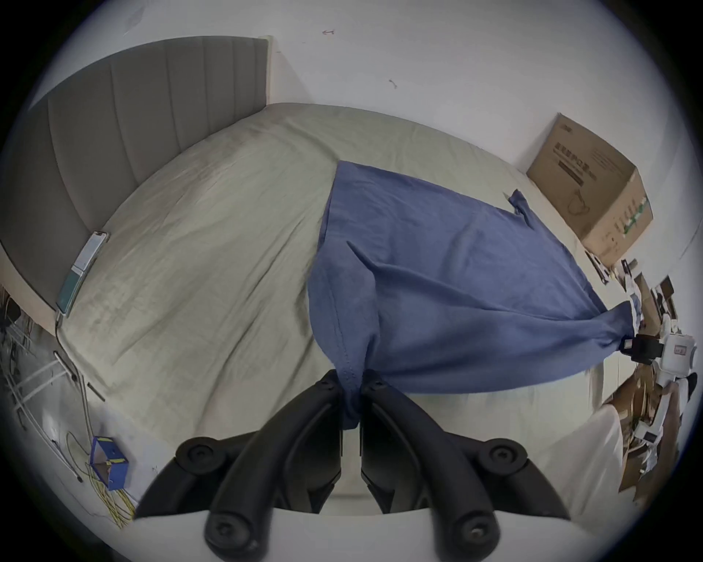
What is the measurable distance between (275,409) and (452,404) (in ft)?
0.50

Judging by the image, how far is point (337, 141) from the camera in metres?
0.43

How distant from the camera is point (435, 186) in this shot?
1.145ft

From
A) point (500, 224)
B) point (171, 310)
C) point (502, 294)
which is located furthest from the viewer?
point (500, 224)

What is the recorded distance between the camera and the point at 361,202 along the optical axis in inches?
11.08

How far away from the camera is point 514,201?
0.42 meters

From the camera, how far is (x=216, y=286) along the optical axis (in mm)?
184

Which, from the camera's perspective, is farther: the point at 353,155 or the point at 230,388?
the point at 353,155

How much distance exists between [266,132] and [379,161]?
32.4 centimetres

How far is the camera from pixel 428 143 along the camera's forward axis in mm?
569

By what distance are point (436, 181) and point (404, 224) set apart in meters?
0.21

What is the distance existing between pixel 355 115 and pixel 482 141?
70.0cm

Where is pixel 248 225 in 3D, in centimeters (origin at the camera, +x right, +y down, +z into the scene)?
(-12.9, -7.1, 23.5)

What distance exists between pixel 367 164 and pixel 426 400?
15.62 inches

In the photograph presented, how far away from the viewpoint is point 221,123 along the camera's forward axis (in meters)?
0.47

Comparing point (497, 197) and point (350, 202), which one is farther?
point (497, 197)

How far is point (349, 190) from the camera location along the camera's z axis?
297 millimetres

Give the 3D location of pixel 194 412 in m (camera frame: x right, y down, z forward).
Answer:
(-0.129, 0.107, 0.115)

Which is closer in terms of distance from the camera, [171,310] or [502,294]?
[171,310]

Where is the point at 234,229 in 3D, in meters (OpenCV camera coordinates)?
(-0.146, -0.065, 0.228)

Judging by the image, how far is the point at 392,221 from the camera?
0.27 metres

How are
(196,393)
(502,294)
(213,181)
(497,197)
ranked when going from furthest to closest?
(497,197)
(213,181)
(502,294)
(196,393)

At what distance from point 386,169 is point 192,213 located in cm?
35.0
